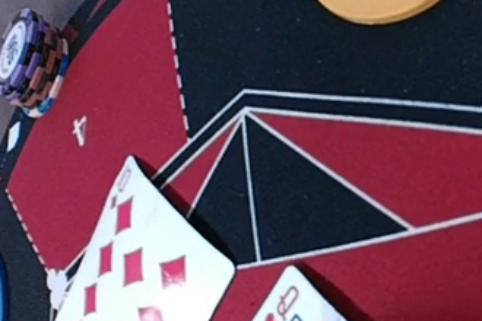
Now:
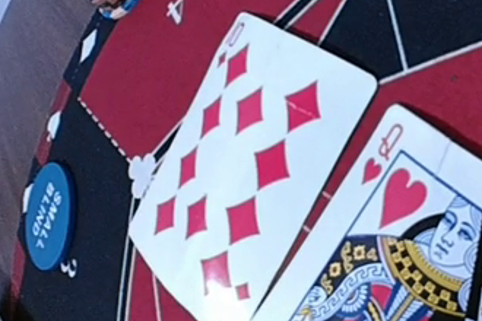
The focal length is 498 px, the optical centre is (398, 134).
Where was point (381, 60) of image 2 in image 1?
[240, 245]
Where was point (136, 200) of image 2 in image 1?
[54, 310]
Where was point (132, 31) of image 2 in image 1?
[46, 138]
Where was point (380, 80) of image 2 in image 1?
[237, 266]
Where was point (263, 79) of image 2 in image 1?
[143, 240]
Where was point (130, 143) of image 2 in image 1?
[47, 254]
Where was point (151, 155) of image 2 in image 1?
[63, 272]
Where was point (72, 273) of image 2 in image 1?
out of view
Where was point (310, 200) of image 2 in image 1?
out of view
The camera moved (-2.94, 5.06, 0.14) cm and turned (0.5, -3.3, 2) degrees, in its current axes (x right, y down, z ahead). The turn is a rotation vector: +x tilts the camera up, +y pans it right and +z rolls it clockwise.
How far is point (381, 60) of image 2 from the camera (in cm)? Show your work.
Same point in image 1: (240, 245)
Lens distortion: too large to triangulate
Estimated depth ≈ 12.5 cm
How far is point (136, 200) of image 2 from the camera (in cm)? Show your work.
Same point in image 1: (54, 310)
Lens distortion: too large to triangulate
Estimated depth ≈ 15.7 cm
